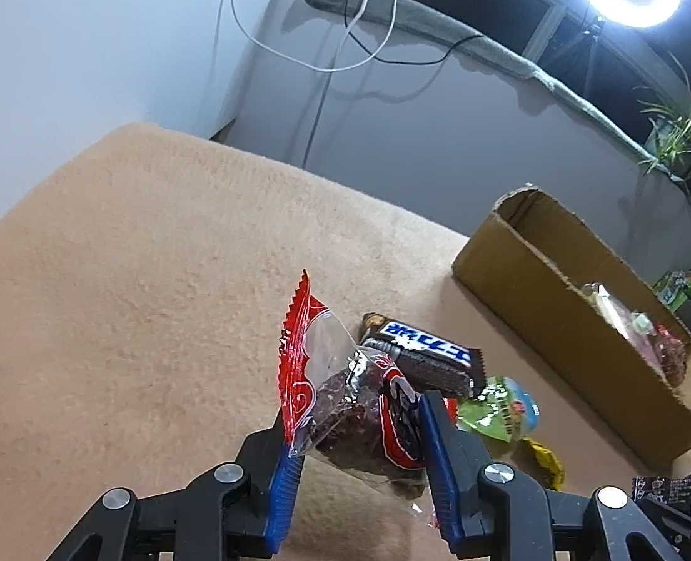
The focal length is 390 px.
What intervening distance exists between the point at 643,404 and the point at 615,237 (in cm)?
71.0

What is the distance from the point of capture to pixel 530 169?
0.681 metres

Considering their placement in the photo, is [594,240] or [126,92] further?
[594,240]

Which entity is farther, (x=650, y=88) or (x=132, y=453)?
(x=650, y=88)

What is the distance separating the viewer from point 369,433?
0.100 meters

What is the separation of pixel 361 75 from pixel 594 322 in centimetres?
57.7

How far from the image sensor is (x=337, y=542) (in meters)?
0.124

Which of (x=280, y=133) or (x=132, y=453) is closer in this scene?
(x=132, y=453)

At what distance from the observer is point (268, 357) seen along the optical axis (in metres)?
0.178

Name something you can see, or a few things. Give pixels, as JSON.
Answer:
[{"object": "red-and-clear packet", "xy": [353, 405]}]

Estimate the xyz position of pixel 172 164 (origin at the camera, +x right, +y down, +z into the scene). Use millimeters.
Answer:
(-132, -89, 263)

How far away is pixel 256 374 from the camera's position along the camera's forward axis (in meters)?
0.169

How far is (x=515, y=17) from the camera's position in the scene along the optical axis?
1059mm

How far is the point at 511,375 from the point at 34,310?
0.924ft

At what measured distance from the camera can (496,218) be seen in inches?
9.87

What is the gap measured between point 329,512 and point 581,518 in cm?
10.3

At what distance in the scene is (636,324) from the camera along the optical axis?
0.903 feet

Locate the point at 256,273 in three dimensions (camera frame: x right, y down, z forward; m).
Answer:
(-0.051, -0.004, 0.216)
